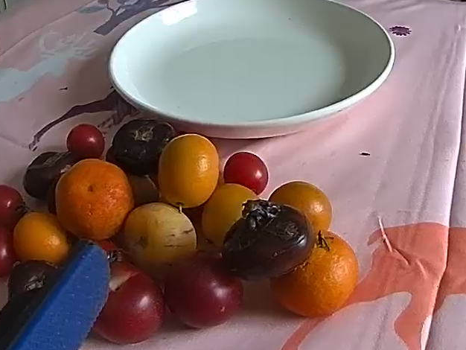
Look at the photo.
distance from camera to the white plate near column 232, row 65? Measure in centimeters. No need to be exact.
I'd estimate 44 cm.

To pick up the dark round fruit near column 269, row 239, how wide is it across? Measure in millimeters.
Around 41 mm across.

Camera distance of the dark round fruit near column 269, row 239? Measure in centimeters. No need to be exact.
It's roughly 20 cm from the lens.

